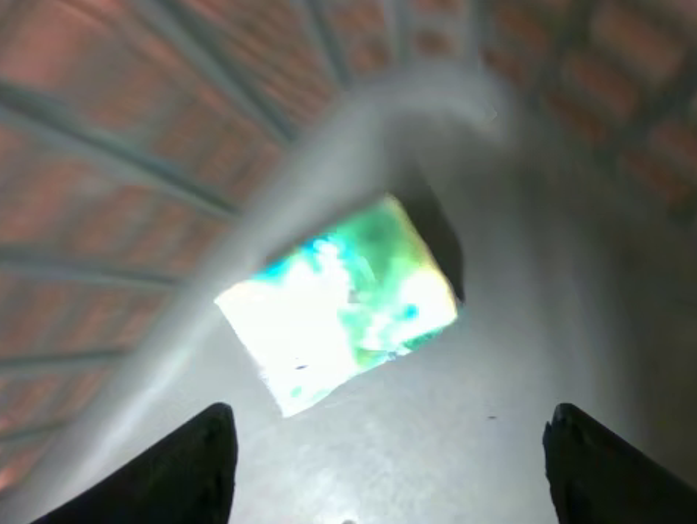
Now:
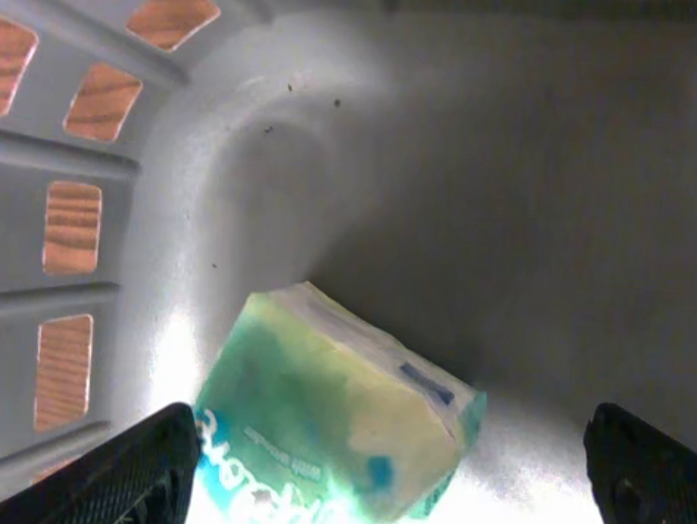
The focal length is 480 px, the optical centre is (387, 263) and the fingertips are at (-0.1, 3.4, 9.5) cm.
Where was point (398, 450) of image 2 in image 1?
[422, 305]
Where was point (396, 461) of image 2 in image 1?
[420, 309]
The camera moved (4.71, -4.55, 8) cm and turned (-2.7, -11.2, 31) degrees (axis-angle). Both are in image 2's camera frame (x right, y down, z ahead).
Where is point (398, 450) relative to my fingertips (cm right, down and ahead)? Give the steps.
Match in image 1: (422, 305)
Lens distortion: small
With the camera's turn undone = (422, 305) rotated by (2.7, 11.2, -31) degrees = (526, 234)
Disparity in y = 234 − 450 = -216 px
Pixels from centre = 234 − 263 = -29 px
Depth = (focal length × move down − pixels from centre × move ahead) / disparity = (480 × (-4.55) − (-29) × 8) / (-216) = (-2184 − (-232)) / (-216) = -1952 / (-216) = 9.0 cm
Right of the camera = (x − centre x) × depth / focal length = (398 − 387) × 9.0 / 480 = 0.2 cm
Down from the camera = (y − centre y) × depth / focal length = (450 − 263) × 9.0 / 480 = 3.5 cm
From the fingertips = (right, down, depth) − fingertips = (0.2, 3.5, 9.0) − (-0.1, 3.4, 9.5) = (0.3, 0.1, -0.5) cm
Between the fingers? yes
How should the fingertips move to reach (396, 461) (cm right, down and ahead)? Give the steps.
Match in image 1: (420, 309)
Lens distortion: small
With the camera's turn undone = (420, 309) rotated by (2.7, 11.2, -31) degrees = (526, 239)
Disparity in y = 239 − 461 = -222 px
Pixels from centre = 239 − 263 = -24 px
Depth = (focal length × move down − pixels from centre × move ahead) / disparity = (480 × (-4.55) − (-24) × 8) / (-222) = (-2184 − (-192)) / (-222) = -1992 / (-222) = 9.0 cm
Right of the camera = (x − centre x) × depth / focal length = (396 − 387) × 9.0 / 480 = 0.2 cm
Down from the camera = (y − centre y) × depth / focal length = (461 − 263) × 9.0 / 480 = 3.7 cm
From the fingertips = (right, down, depth) − fingertips = (0.2, 3.7, 9.0) − (-0.1, 3.4, 9.5) = (0.3, 0.3, -0.5) cm
Between the fingers? yes
